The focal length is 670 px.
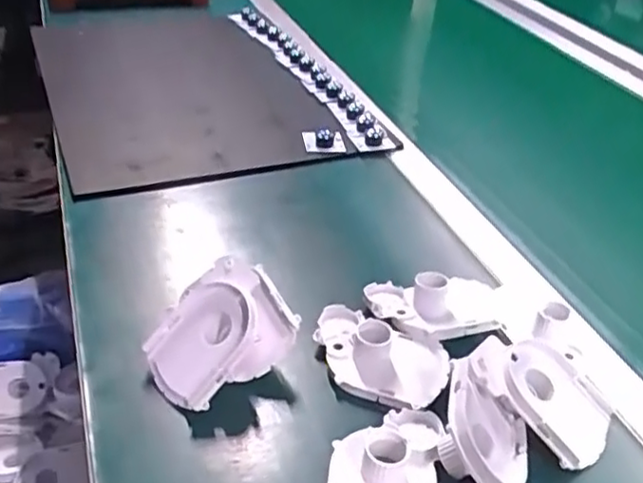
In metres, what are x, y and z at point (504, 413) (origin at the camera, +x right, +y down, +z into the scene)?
(0.121, 0.113, 0.441)

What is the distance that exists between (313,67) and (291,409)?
1.626 ft

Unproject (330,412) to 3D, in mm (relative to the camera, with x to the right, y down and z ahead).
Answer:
(6, 116, 455)

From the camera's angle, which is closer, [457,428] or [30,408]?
[457,428]

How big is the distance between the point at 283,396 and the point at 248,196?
227 millimetres

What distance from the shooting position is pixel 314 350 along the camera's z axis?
1.626 ft

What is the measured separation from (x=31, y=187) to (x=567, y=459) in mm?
955

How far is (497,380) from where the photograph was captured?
1.404ft

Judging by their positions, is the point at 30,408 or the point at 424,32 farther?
the point at 424,32

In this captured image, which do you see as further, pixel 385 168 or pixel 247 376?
pixel 385 168

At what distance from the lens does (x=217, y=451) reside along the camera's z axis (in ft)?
1.417

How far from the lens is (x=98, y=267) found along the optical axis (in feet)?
1.887

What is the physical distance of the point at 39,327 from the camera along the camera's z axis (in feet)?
2.472

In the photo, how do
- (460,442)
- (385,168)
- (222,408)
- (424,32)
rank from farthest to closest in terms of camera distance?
(424,32), (385,168), (222,408), (460,442)

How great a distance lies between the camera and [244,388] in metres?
0.465

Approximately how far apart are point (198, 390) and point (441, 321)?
187 millimetres

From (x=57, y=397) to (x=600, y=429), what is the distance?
1.899 ft

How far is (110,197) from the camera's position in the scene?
63.9cm

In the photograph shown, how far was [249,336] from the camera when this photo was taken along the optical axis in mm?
435

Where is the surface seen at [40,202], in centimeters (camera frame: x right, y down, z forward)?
(-47.0, -6.6, 111.9)

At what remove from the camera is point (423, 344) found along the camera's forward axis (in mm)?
487

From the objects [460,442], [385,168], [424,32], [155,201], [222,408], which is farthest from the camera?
[424,32]

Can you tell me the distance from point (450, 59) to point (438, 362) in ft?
3.562
